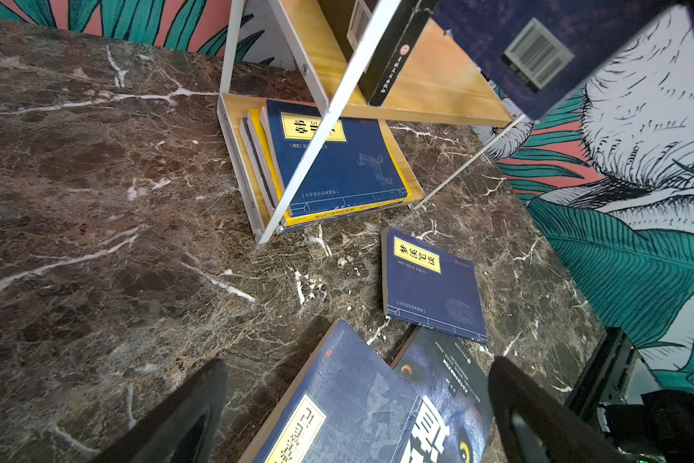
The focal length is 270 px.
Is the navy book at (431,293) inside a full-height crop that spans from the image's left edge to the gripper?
No.
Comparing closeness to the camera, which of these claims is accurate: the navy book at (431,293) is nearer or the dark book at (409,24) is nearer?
The dark book is nearer.
